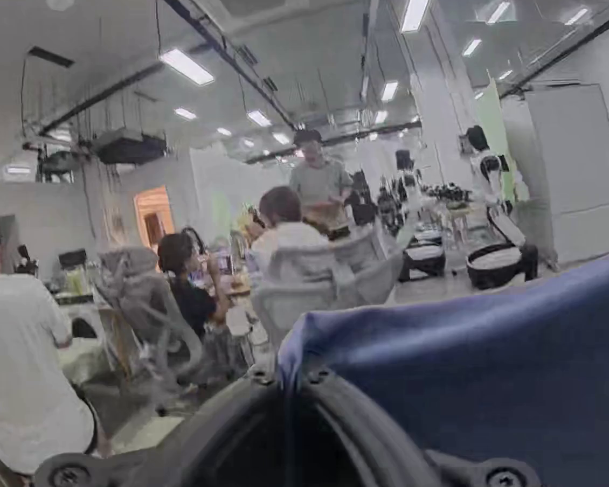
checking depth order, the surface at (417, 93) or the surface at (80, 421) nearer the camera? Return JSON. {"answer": "surface at (80, 421)"}
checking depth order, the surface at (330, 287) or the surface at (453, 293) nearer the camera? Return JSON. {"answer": "surface at (330, 287)"}
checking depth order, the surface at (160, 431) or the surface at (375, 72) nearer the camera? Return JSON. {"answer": "surface at (160, 431)"}
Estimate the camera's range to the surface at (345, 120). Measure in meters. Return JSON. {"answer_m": 7.79}
